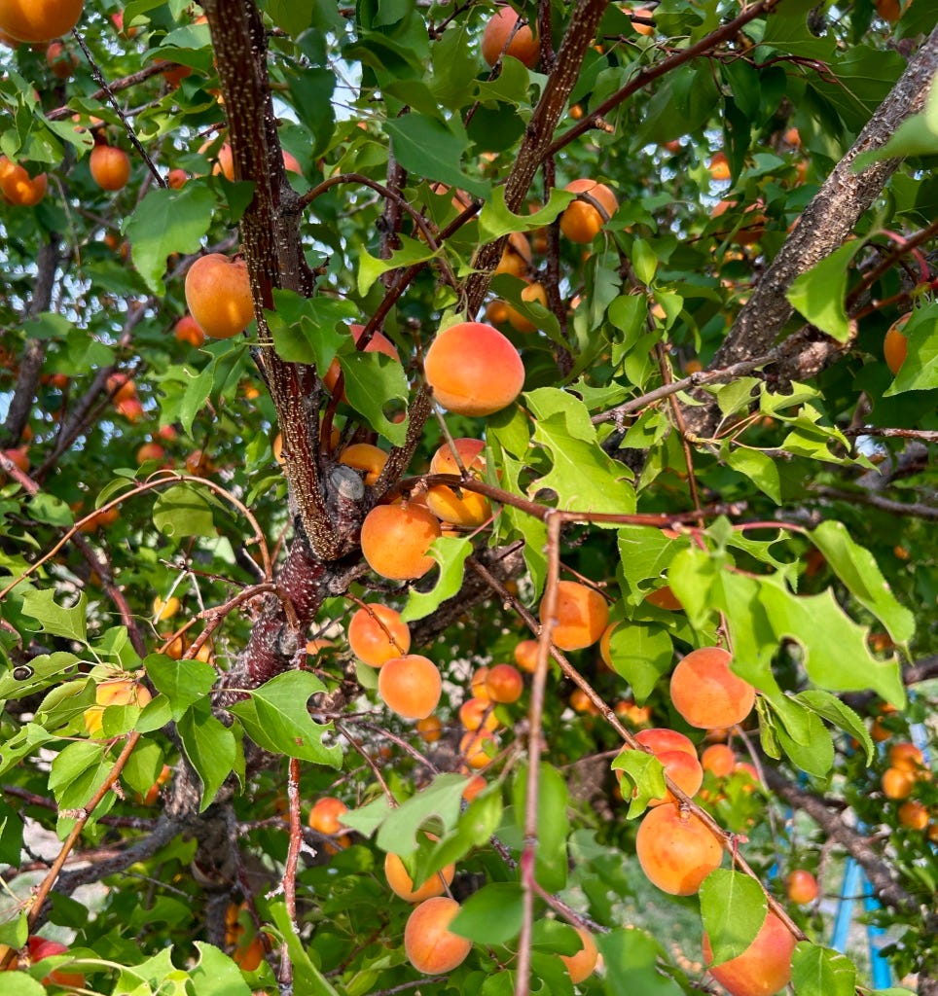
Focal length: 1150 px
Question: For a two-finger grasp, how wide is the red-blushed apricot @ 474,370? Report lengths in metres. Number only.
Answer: 0.045

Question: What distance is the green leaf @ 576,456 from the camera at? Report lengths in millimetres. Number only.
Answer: 497

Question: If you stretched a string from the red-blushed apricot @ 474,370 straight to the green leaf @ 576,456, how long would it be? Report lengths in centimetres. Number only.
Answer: 5.9

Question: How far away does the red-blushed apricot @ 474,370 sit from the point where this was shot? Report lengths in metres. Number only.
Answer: 0.504

